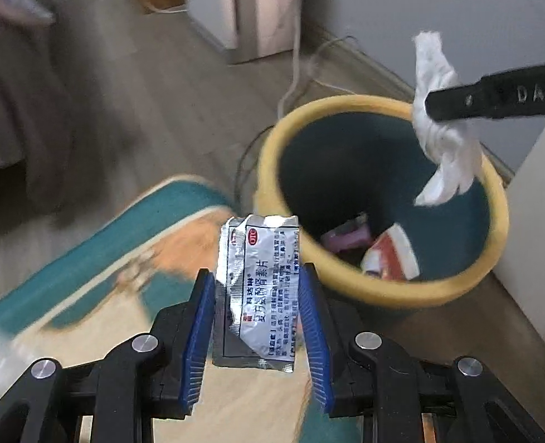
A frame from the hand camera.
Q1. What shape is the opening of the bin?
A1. The bin's opening is round.

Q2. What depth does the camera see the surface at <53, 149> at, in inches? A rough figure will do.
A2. 24

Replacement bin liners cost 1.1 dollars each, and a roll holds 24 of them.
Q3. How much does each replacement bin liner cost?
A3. 1.1 dollars

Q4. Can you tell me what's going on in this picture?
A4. Black gripper fingers hold a small silver packet with printed text above a table, while another black gripper holds a crumpled white tissue over a yellow-rimmed bin with some scraps in it.

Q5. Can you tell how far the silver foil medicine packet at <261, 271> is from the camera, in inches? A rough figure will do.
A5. 5

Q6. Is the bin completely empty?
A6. No, there are things inside.

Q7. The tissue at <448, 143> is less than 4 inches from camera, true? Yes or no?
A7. No.

